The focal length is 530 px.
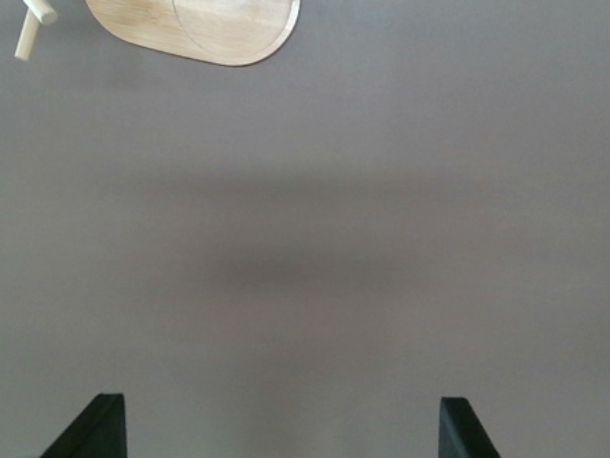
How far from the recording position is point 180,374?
665 millimetres

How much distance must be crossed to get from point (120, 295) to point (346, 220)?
28.0cm

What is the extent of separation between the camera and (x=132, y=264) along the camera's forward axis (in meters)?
0.621

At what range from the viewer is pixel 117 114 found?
56.7 cm

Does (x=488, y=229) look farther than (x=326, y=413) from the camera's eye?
No

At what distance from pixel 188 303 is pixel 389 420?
0.289 m

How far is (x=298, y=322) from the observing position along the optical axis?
63.8cm

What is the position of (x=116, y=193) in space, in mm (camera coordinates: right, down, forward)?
(-209, -40, 594)

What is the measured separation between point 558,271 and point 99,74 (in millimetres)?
552

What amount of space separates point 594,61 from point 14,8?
0.599m

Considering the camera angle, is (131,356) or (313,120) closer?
(313,120)

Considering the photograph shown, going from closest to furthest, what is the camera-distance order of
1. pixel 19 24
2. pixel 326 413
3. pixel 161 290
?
pixel 19 24, pixel 161 290, pixel 326 413

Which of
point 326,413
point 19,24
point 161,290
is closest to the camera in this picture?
point 19,24

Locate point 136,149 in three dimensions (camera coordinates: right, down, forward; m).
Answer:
(-0.182, -0.087, 0.578)

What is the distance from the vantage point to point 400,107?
55.5cm

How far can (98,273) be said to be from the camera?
625mm

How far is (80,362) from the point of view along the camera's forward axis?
663 millimetres

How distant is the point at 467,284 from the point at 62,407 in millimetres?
523

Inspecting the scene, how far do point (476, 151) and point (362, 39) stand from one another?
0.563 feet

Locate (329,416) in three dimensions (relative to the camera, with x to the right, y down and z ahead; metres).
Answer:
(0.031, 0.233, 0.677)

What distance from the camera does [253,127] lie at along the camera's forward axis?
567mm

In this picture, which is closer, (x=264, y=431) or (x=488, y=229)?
(x=488, y=229)

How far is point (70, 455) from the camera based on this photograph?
0.122m
